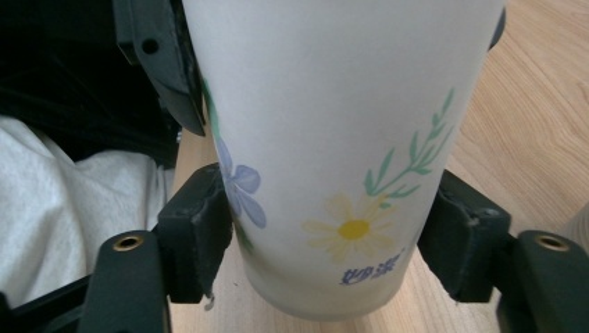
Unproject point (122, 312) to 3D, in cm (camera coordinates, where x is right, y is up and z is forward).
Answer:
(-2.9, -2.5, 5.0)

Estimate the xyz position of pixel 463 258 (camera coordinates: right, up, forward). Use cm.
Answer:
(4.0, -2.2, 7.1)

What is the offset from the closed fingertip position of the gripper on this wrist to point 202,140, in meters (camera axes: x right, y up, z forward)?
(-0.103, 0.032, 0.196)

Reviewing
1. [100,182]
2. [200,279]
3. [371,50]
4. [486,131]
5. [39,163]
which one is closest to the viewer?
[371,50]

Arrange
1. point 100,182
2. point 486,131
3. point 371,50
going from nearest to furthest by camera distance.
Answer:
point 371,50 < point 486,131 < point 100,182

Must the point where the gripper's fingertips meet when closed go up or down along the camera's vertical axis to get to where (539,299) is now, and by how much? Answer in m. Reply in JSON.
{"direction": "down", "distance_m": 0.017}

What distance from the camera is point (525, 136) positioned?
22.1 centimetres

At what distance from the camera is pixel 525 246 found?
6.3 centimetres

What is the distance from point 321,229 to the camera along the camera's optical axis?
65 mm

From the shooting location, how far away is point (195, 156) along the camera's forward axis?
29.8 cm

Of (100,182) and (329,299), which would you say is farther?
(100,182)

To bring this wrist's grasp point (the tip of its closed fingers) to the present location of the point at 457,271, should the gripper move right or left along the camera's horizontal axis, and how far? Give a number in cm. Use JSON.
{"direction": "right", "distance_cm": 3.1}

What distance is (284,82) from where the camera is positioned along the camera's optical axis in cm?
4.7

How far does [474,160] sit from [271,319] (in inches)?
7.09

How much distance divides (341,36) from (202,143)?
0.926 feet

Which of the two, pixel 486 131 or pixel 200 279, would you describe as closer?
pixel 200 279

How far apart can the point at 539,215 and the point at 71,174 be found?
1.119 ft

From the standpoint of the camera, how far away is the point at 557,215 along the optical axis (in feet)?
0.60

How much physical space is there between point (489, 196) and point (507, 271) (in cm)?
16.0

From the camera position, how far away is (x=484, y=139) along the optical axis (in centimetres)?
22.8

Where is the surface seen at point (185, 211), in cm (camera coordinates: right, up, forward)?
(-2.5, -1.0, 6.9)

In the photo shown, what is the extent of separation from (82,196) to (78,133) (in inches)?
3.36

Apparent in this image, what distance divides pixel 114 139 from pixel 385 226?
324mm

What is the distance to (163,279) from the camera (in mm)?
57

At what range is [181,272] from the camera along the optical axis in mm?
70

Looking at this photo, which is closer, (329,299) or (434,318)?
(329,299)

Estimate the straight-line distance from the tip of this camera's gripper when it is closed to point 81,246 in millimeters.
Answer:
185
